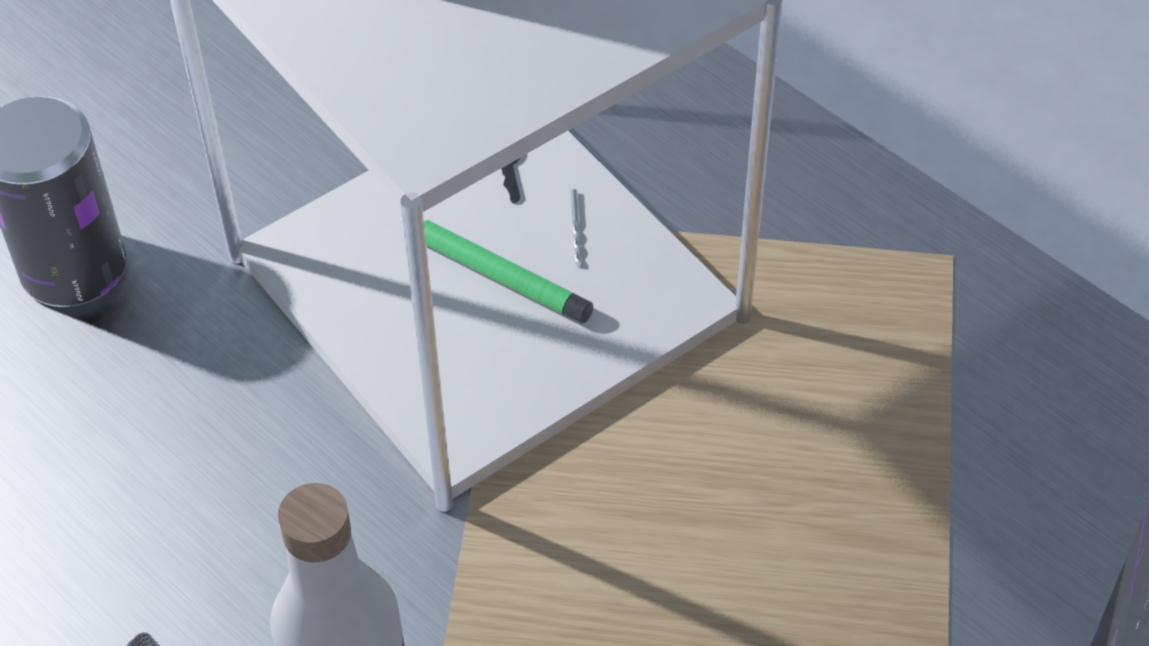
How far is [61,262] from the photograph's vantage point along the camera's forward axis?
1204 millimetres

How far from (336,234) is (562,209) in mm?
140

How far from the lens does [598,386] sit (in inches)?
46.72

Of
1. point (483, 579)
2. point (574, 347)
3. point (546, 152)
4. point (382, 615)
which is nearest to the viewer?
point (382, 615)

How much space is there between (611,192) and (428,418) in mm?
256

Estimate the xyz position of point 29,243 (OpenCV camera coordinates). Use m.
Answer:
(-0.316, -0.046, 1.190)

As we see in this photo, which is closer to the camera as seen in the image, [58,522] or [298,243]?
[58,522]

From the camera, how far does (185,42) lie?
3.630 ft

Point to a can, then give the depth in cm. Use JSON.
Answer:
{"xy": [57, 204], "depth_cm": 116.6}

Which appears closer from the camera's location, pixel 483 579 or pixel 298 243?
pixel 483 579

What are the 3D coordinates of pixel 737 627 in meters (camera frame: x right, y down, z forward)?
(0.088, 0.164, 1.106)

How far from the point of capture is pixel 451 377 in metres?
1.191

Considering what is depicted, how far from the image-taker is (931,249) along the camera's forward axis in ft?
4.145

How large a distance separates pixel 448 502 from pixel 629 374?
133mm

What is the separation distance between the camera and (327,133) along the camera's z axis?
52.17 inches

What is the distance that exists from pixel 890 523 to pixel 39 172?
51.3cm

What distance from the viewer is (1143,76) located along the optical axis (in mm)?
2550

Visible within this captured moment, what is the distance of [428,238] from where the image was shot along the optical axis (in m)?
1.239
